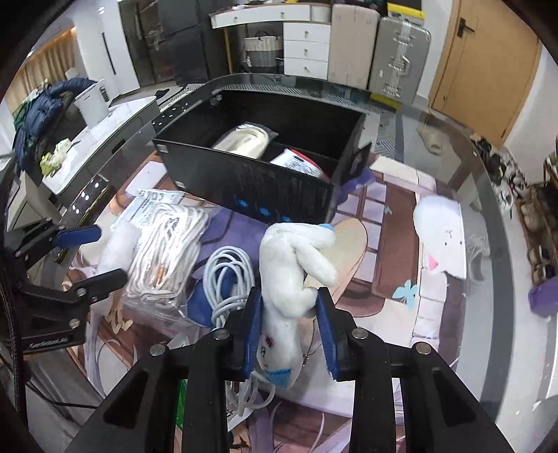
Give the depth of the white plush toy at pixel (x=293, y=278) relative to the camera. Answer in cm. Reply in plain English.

It's roughly 9.8 centimeters from the lens.

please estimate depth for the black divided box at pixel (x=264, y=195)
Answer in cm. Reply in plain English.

Looks like 15.7 centimeters.

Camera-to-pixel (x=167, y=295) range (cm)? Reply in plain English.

It's 14.4 centimeters away.

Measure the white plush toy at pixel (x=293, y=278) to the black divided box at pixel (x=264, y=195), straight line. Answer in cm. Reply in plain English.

Roughly 8.1 centimeters.

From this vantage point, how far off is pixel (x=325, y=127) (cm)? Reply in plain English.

Estimated at 20.2 centimeters.

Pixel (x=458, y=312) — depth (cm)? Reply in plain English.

Roughly 14.8 centimeters from the viewpoint.

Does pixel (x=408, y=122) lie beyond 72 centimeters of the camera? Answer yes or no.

no

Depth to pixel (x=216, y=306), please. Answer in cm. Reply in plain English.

13.9 centimeters or so.

